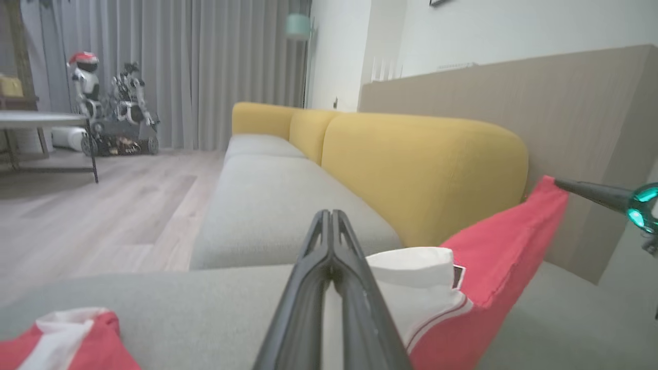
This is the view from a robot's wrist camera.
Question: Quick one: the surface at (273,89) nearer the lens than the sofa at pixel (267,195)?
(A) No
(B) Yes
Answer: A

Question: depth of the surface at (214,50)
(A) 1.94 m
(B) 3.13 m
Answer: B

Question: Looking at this photo, what's the depth of the surface at (400,117)?
(A) 0.47 m
(B) 0.24 m
(C) 0.12 m
(D) 0.96 m
Answer: D

Question: Please compute the straight-line distance between the surface at (400,117) and the sofa at pixel (267,195).
(A) 0.57 m
(B) 0.30 m
(C) 0.15 m
Answer: A

Question: From where the camera stands, is the surface at (272,21) or the surface at (111,125) closer?
(A) the surface at (272,21)
(B) the surface at (111,125)
Answer: B

Question: the depth at the surface at (204,165)?
(A) 4.86 m
(B) 2.61 m
(C) 9.04 m
Answer: B

Question: Straight-line distance, the surface at (273,89) to the surface at (214,50)?
(A) 2.00 m
(B) 1.30 m
(C) 0.85 m
(D) 3.06 m
Answer: C

Question: If I drew a straight line from the surface at (111,125) to the surface at (86,159), how long would it be?
(A) 0.85 m
(B) 0.46 m
Answer: B

